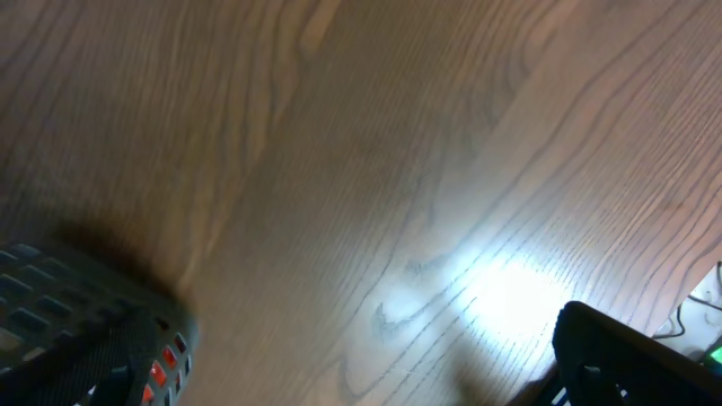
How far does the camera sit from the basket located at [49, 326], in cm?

29.8 cm.

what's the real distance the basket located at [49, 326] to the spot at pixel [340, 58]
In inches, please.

13.2 in.

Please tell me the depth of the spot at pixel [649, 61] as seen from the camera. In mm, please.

324 mm.

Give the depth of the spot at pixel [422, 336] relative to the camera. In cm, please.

39.2 cm.

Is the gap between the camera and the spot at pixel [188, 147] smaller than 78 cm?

Yes.

